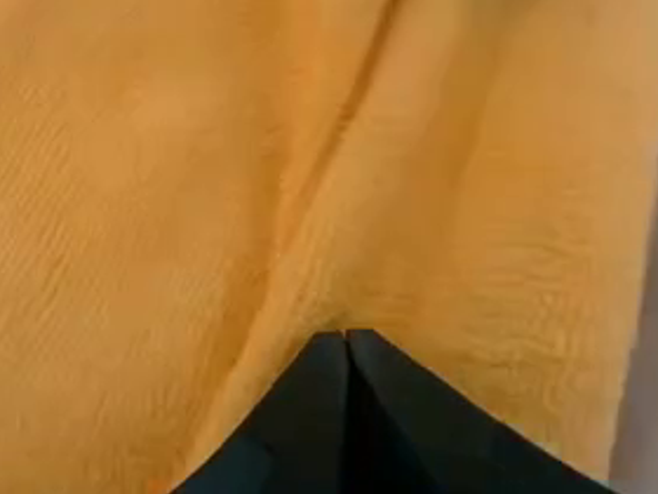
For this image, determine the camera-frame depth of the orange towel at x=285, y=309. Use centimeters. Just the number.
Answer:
11.4
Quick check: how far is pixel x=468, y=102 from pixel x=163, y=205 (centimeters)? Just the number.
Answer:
5.5
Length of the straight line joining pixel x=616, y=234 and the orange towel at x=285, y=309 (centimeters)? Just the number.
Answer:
5.3
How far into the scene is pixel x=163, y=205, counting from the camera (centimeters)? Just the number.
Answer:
12.4
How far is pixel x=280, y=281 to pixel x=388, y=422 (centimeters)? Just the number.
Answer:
4.3
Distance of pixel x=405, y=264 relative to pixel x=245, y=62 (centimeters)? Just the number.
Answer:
4.8
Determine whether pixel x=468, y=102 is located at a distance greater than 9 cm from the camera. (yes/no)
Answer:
Yes.
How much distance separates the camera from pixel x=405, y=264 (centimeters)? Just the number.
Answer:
11.9
